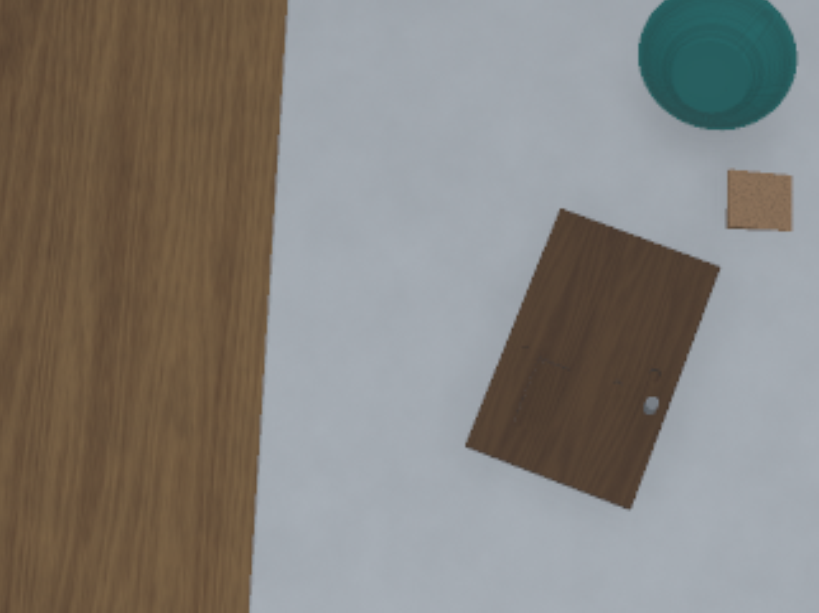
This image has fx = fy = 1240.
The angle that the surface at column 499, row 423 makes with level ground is 1 degree.
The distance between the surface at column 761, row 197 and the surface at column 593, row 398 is 22.8 centimetres.
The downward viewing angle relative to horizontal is 74 degrees.
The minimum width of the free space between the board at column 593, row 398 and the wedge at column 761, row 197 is 3.7 centimetres.
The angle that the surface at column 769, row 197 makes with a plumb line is 81 degrees.
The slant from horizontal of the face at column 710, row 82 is 0 degrees.
